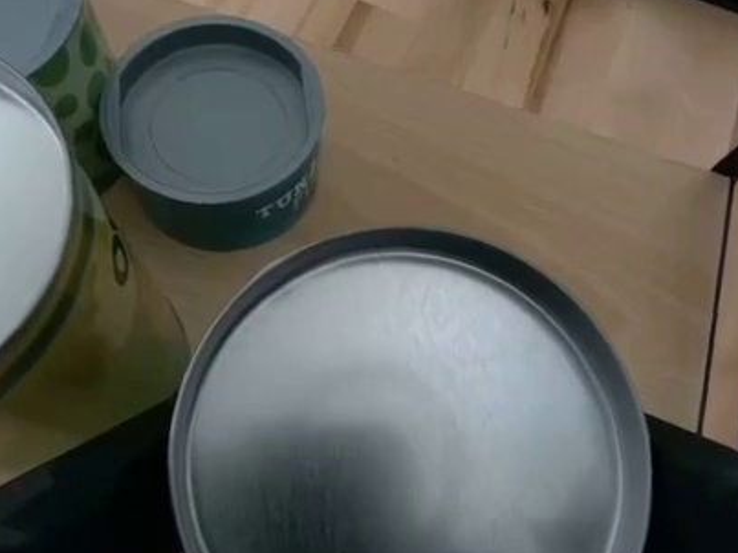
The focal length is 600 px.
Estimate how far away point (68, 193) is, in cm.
9.2
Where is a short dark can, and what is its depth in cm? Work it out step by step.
Location: (215, 127)
Endpoints: (103, 133), (321, 133)
Size in the image = 321 - 103 = 218 px
True size ≈ 6.4 cm
Distance = focal length × true size / size in the image = 600 × 6.4 / 218 = 17.6 cm
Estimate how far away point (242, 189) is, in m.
0.17
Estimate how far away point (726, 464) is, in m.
0.08
